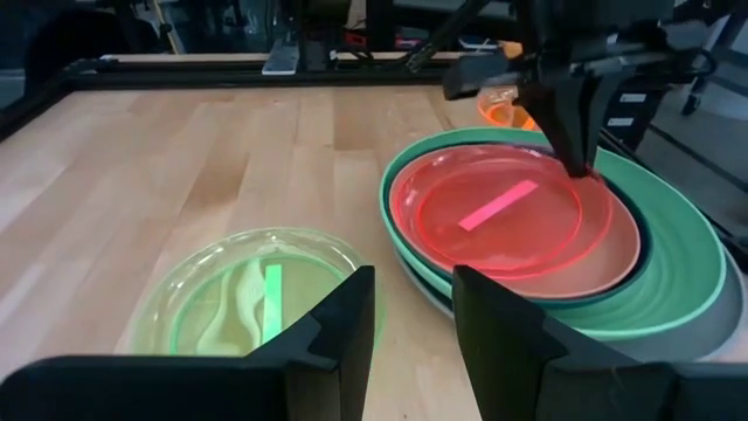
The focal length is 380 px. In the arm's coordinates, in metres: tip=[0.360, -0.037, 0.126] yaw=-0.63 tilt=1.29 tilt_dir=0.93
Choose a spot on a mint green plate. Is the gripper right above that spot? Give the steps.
Mint green plate: at (673, 291)
Spot straight below the gripper: below the picture
Gap right in the picture ≈ 0.200 m
Gap up in the picture ≈ 0.100 m
Picture right, in the arm's axes = (cos(yaw), sin(yaw)) = (cos(-0.63), sin(-0.63)) = (0.808, -0.589)
Picture up, in the arm's axes = (-sin(yaw), cos(yaw)) = (0.589, 0.808)
Move = gap right × picture right + gap up × picture up = 0.200 × (0.808, -0.589) + 0.100 × (0.589, 0.808) = (0.221, -0.037) m
New position = tip + move = (0.360, -0.037) + (0.221, -0.037) = (0.581, -0.074) m
Distance to move = √(0.221² + (-0.037)²) = 0.224 m
Lined up (within 0.02 m)? 0.224 ≥ 0.02, so no
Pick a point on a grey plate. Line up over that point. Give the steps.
Grey plate: at (694, 340)
Spot straight below the gripper: below the picture
Gap right in the picture ≈ 0.199 m
Gap up in the picture ≈ 0.068 m
Picture right, in the arm's axes = (cos(yaw), sin(yaw)) = (cos(-0.63), sin(-0.63)) = (0.808, -0.589)
Picture up, in the arm's axes = (-sin(yaw), cos(yaw)) = (0.589, 0.808)
Move = gap right × picture right + gap up × picture up = 0.199 × (0.808, -0.589) + 0.068 × (0.589, 0.808) = (0.201, -0.062) m
New position = tip + move = (0.360, -0.037) + (0.201, -0.062) = (0.561, -0.099) m
Distance to move = √(0.201² + (-0.062)²) = 0.210 m
Lined up before moving (within 0.02 m)? 0.210 ≥ 0.02, so no
